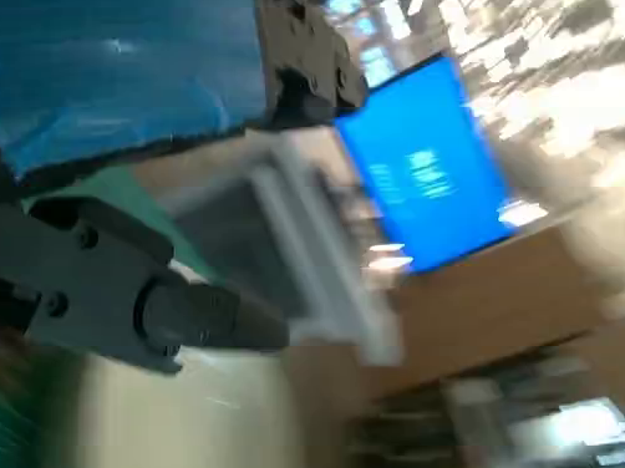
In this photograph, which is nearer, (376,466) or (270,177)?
(270,177)

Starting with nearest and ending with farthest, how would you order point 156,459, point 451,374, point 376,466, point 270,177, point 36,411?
1. point 36,411
2. point 156,459
3. point 270,177
4. point 376,466
5. point 451,374

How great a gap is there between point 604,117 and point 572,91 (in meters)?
0.33

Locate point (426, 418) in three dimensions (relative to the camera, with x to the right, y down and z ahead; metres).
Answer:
(0.752, 1.228, 3.301)

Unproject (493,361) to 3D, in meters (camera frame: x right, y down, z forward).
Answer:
(1.367, 0.966, 3.794)

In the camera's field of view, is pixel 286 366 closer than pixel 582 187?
Yes

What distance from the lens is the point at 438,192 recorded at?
149.3 centimetres

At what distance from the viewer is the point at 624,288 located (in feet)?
13.01

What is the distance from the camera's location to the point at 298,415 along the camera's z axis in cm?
285.9

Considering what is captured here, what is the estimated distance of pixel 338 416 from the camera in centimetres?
355.4

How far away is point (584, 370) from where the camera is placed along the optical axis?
2981 millimetres

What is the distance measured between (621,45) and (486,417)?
2.76 m

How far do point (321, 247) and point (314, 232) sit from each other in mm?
48

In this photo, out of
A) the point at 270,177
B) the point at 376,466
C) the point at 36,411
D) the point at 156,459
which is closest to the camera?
the point at 36,411

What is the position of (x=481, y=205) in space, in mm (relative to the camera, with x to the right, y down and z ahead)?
(504, -85, 1501)

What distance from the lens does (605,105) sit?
400.0cm

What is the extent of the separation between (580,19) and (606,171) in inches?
48.22

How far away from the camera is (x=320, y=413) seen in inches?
126.68

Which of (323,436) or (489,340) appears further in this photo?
(489,340)

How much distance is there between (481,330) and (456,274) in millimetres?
607

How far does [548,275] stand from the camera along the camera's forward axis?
159.99 inches

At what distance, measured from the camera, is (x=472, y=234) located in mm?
1534

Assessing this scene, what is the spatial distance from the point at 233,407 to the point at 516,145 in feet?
14.51
